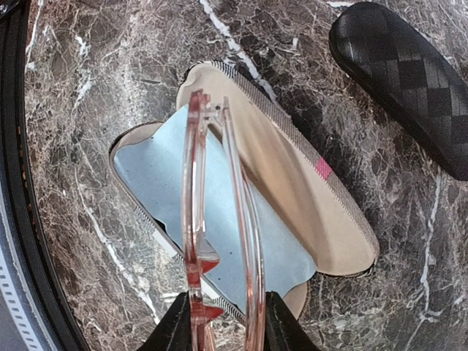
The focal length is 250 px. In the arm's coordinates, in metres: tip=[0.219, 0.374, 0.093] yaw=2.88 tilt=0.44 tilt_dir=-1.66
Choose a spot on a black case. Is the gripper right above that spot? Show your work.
Black case: pixel (382, 53)
Going straight down, the gripper lands at: (237, 248)
Gap right in the picture ≈ 0.097 m
Gap up in the picture ≈ 0.129 m
Picture right, in the arm's axes = (cos(yaw), sin(yaw)) = (cos(2.88), sin(2.88)) = (-0.966, 0.259)
Picture up, in the arm's axes = (-sin(yaw), cos(yaw)) = (-0.259, -0.966)
Move = gap right * picture right + gap up * picture up = 0.097 * (-0.966, 0.259) + 0.129 * (-0.259, -0.966) = (-0.127, -0.099) m
Target = tip + move = (0.219, 0.374) + (-0.127, -0.099) = (0.092, 0.275) m
Length of the move = sqrt((-0.127)^2 + (-0.099)^2) = 0.161 m
Lined up (within 0.02 m)? 0.161 >= 0.02, so no
